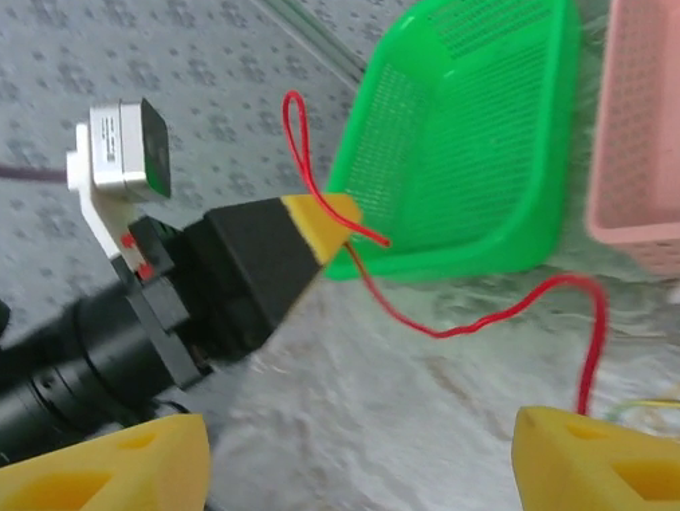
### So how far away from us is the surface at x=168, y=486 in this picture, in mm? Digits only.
79

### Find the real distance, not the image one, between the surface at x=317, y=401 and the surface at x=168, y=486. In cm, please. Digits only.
52.7

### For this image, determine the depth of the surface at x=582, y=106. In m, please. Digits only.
0.495

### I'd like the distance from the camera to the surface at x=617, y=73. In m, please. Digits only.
0.384

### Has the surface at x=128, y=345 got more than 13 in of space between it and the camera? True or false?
False

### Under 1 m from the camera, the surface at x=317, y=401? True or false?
True

